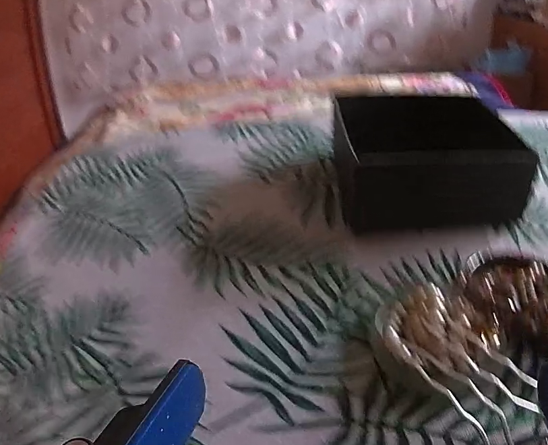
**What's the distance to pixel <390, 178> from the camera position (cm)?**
23.4 cm

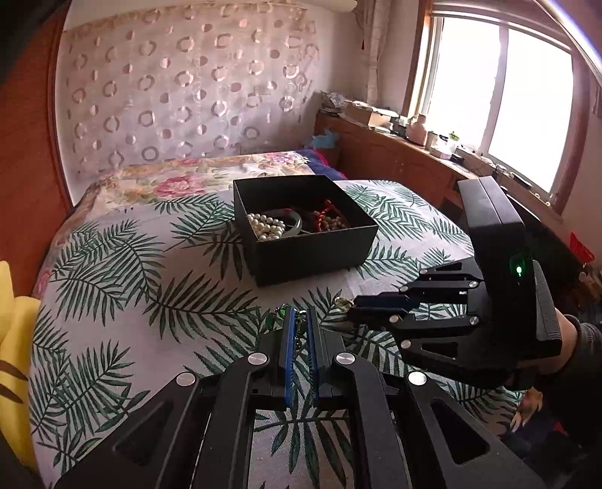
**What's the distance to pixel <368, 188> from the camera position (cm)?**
43.7 cm

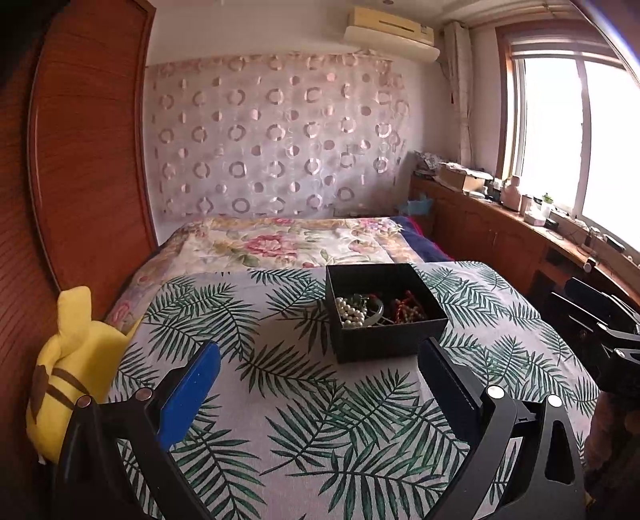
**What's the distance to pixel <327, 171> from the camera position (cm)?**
201.9 cm

